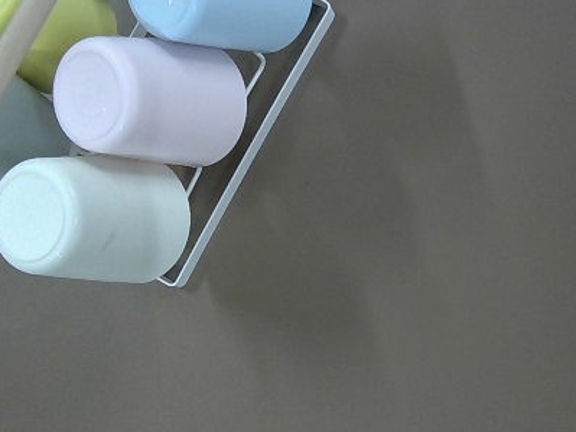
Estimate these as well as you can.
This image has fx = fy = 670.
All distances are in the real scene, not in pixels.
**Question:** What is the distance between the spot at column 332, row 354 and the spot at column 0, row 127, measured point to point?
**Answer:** approximately 9 inches

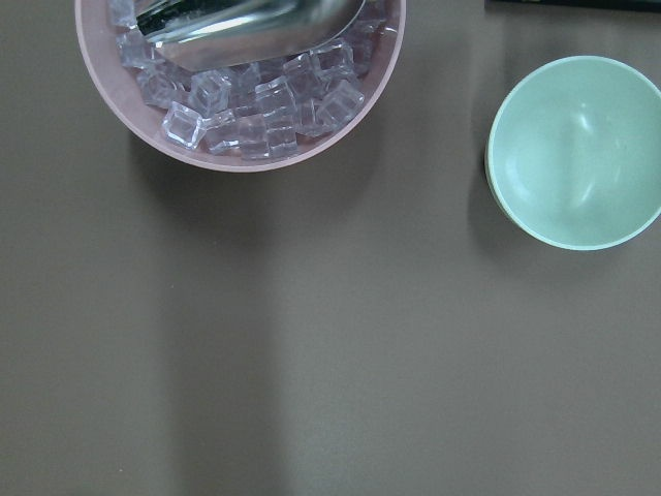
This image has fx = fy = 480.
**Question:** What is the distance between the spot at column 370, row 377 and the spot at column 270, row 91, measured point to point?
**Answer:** approximately 9 inches

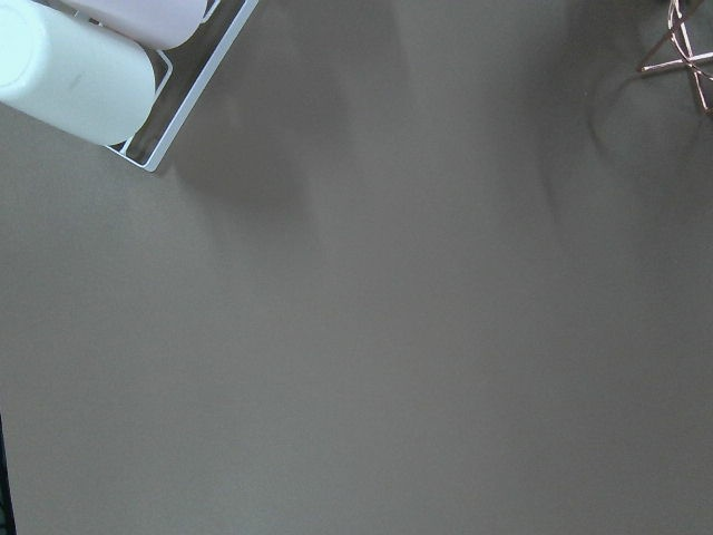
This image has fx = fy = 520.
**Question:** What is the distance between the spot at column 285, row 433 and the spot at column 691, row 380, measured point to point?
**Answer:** approximately 12 inches

